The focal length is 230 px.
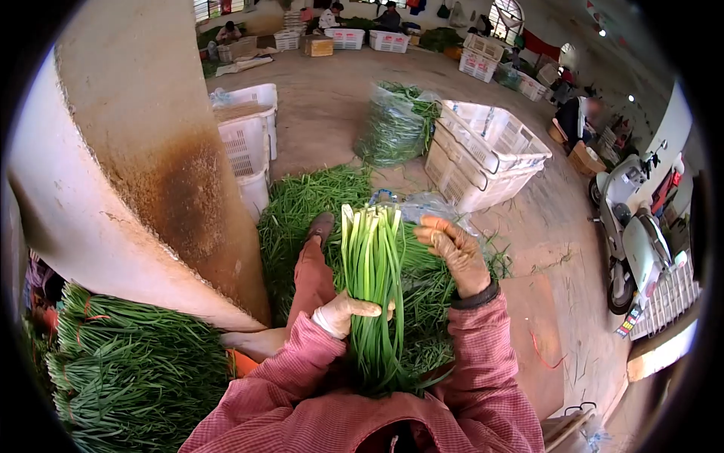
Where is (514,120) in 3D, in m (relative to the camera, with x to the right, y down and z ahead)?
(1.089, -0.740, 1.174)

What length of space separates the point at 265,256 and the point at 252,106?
888 millimetres

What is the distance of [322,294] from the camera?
19.71 inches

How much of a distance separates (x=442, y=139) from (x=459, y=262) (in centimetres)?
99.1

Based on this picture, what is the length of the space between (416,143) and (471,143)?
1.272 ft

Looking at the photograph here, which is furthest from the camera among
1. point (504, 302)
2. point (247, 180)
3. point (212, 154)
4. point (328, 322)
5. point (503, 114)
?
point (503, 114)

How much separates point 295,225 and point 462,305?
0.81 m

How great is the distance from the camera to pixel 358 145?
52.65 inches

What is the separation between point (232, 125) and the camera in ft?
3.17

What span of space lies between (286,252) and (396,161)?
0.82 metres

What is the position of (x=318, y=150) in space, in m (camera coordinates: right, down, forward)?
(-0.229, -0.482, 1.347)

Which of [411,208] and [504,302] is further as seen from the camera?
[411,208]

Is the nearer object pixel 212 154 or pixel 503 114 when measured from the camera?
pixel 212 154

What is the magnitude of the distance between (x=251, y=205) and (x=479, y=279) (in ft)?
2.79

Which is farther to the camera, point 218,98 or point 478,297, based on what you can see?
point 218,98

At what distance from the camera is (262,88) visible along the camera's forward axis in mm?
1272

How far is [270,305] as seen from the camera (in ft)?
2.62

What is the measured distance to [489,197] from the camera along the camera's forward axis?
43.09 inches

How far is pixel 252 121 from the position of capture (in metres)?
0.99

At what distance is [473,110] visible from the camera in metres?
1.10

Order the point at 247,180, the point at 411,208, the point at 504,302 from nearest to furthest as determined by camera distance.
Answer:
the point at 504,302 < the point at 247,180 < the point at 411,208

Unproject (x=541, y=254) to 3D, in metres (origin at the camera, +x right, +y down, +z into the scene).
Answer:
(1.208, 0.168, 1.140)

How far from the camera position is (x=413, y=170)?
4.427 feet
